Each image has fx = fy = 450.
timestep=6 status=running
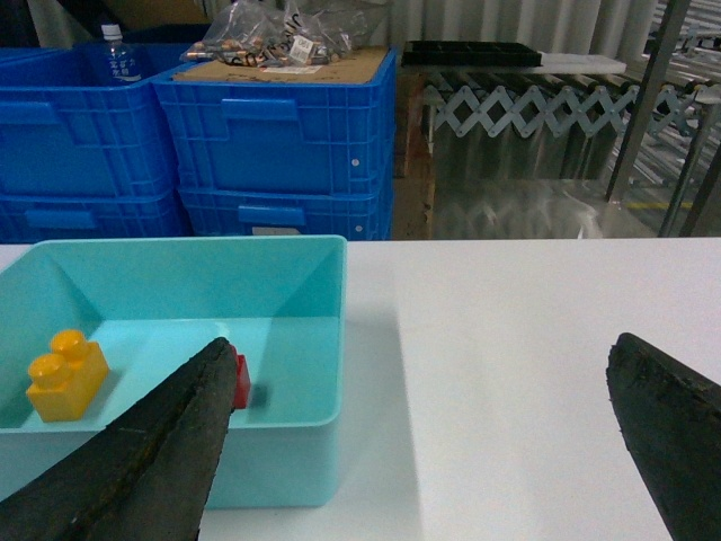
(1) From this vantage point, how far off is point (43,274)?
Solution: 450 mm
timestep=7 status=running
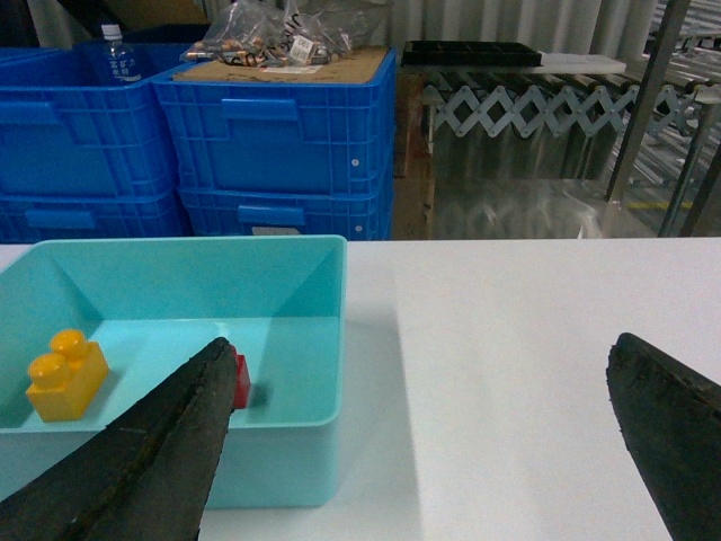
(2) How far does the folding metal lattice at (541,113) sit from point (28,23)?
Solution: 1439 mm
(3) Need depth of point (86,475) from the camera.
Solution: 64 mm
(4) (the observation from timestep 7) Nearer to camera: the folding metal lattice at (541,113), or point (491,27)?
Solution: The folding metal lattice at (541,113)
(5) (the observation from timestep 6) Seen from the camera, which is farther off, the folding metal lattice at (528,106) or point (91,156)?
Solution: The folding metal lattice at (528,106)
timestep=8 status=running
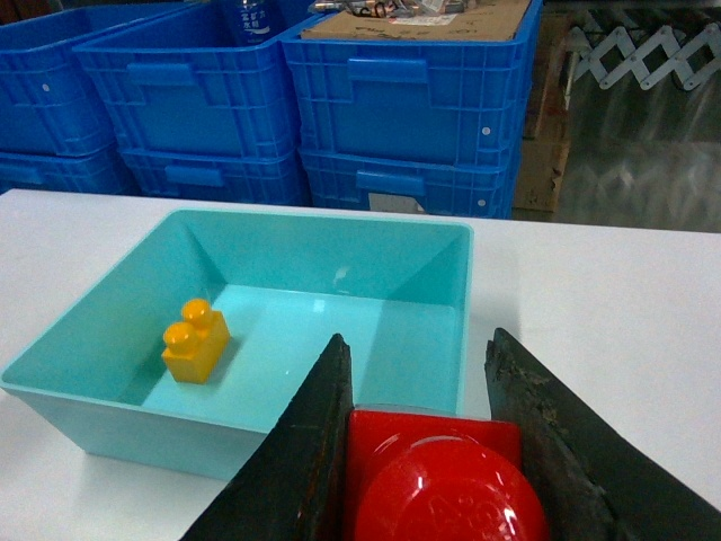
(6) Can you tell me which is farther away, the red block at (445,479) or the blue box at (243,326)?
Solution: The blue box
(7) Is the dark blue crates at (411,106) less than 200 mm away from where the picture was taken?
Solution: No
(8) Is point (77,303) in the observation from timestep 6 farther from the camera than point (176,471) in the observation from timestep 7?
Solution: Yes
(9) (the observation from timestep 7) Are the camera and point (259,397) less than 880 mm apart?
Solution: Yes
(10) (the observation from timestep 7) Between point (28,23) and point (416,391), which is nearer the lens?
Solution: Point (416,391)
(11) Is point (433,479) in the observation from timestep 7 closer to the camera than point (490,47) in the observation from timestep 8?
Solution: Yes
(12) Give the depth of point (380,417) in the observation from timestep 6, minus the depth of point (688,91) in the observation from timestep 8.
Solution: -1143 mm
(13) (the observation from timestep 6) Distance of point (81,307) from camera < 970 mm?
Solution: Yes
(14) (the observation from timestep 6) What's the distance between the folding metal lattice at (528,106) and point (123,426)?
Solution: 1593 mm
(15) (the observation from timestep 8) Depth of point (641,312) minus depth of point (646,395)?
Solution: 71 mm
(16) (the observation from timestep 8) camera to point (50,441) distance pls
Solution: 395 mm
